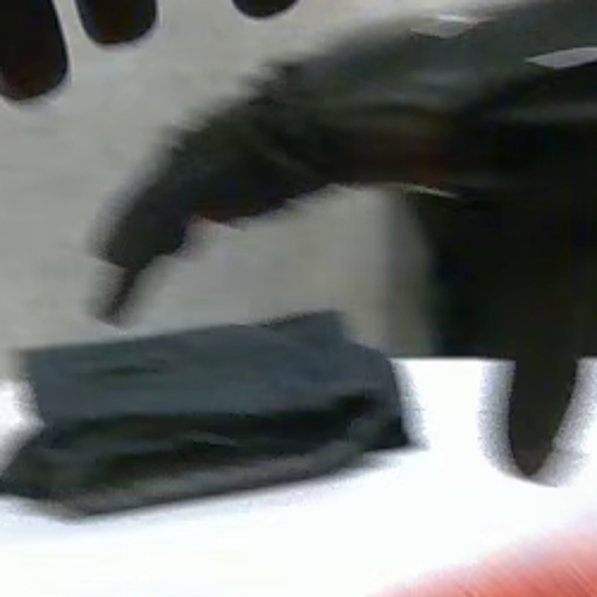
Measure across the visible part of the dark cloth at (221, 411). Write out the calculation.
Actual size ≈ 21.4 cm
Edge pixels: (31, 436), (400, 389)
Apparent size = √((400 − 31)² + (436 − 389)²) = 372 px
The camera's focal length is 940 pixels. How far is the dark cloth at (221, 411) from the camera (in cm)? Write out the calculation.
Depth = focal length × actual size ÷ apparent size = 940 × 21.4 ÷ 372 = 54.1 cm
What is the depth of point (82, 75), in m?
1.058
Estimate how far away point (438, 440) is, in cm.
57.0
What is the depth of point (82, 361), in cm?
63.6
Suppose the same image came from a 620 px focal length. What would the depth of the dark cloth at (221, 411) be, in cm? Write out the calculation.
Depth = focal length × actual size ÷ apparent size = 620 × 21.4 ÷ 372 = 35.7 cm
